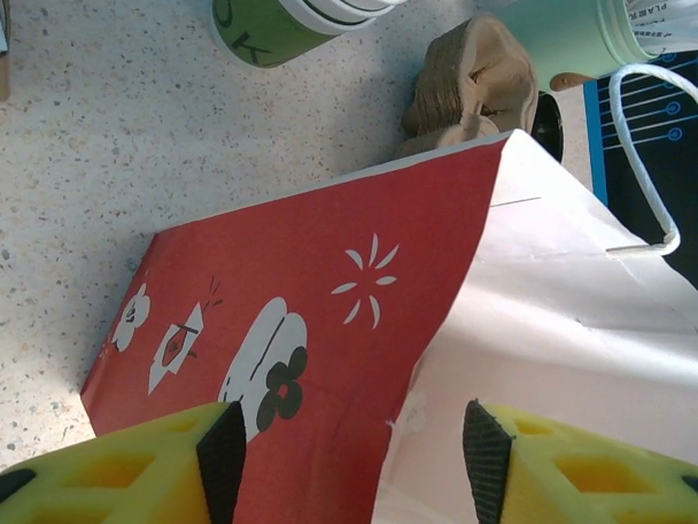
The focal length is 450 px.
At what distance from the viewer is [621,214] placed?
70.3cm

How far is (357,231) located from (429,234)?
0.024 meters

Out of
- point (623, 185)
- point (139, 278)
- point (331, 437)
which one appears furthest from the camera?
point (623, 185)

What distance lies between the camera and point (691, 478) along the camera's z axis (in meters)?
0.060

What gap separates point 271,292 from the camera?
12.9 centimetres

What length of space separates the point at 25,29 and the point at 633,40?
1.495ft

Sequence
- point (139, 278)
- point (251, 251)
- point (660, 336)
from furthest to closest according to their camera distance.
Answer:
point (139, 278)
point (660, 336)
point (251, 251)

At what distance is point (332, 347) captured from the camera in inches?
3.84

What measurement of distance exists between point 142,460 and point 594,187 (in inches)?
29.70

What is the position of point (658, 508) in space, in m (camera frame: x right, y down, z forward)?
(0.039, 0.031, 0.056)

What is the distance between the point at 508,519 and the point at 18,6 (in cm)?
33.2

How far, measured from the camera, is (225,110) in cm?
32.1

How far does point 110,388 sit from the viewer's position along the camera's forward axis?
8.40 inches

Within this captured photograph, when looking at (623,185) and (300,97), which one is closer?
(300,97)

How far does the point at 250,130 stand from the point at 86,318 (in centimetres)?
17.0

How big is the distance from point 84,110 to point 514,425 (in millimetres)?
293

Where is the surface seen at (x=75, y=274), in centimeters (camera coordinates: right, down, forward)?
(-16.2, 0.7, 26.3)

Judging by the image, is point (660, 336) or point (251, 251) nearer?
point (251, 251)

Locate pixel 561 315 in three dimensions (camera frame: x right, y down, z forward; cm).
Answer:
(9.4, 2.4, 19.7)

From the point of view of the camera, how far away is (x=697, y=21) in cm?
40.1

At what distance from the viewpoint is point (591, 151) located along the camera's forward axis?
0.686 meters

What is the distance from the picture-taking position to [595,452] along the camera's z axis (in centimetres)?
6.8

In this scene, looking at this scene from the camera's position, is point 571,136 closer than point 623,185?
Yes
